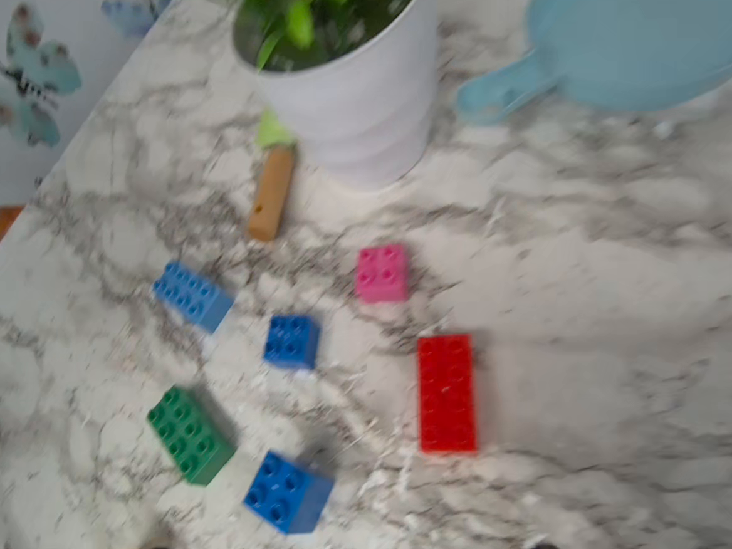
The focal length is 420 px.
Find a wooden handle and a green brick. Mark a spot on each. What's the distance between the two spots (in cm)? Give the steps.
Wooden handle: pixel (280, 162), depth ≈ 35.2 cm
Green brick: pixel (200, 450), depth ≈ 27.9 cm
Gap in the image plane ≈ 20.9 cm
Depth gap = 35.2 - 27.9 = 7.3 cm
Distance = √(gap in the image plane² + depth gap²) = √(20.9² + 7.3²) = 22.1 cm
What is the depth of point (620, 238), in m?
0.256
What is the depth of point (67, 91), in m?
0.535
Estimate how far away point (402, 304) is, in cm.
29.0
